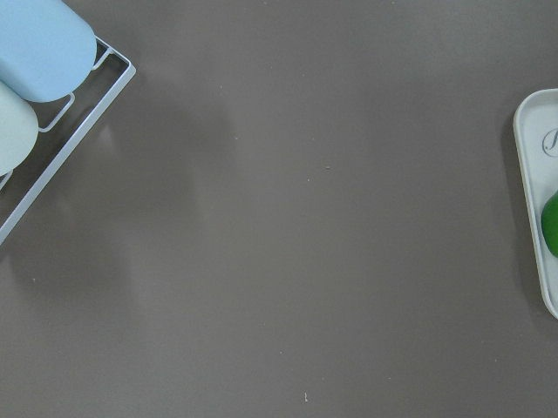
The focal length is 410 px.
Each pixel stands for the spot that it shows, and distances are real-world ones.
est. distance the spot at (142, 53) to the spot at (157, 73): 1.0 inches
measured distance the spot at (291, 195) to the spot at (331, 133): 2.8 inches
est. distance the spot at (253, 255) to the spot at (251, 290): 1.2 inches
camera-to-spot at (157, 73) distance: 15.2 inches
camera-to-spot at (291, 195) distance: 14.8 inches
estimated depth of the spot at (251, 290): 14.4 inches
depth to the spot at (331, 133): 15.1 inches
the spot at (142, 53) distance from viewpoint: 15.3 inches
